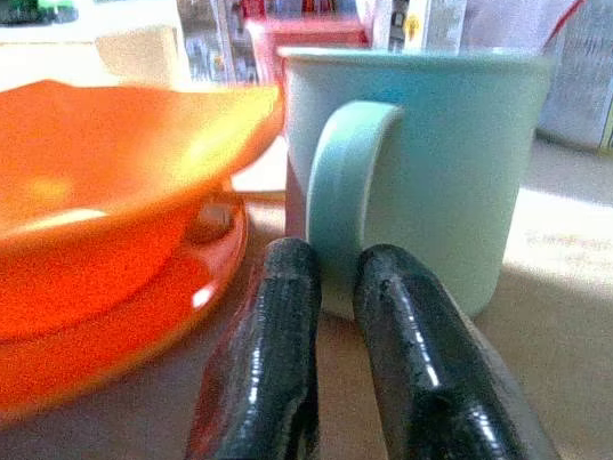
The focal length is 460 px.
point (595, 140) distance from viewpoint ... 28.1 cm
the teal mug at (426, 170) distance from viewpoint ... 11.6 cm
point (131, 401) distance from viewpoint ... 12.3 cm
point (13, 240) distance from viewpoint ... 8.6 cm
point (128, 300) distance from viewpoint ... 14.4 cm
point (176, 112) distance from viewpoint ... 21.4 cm
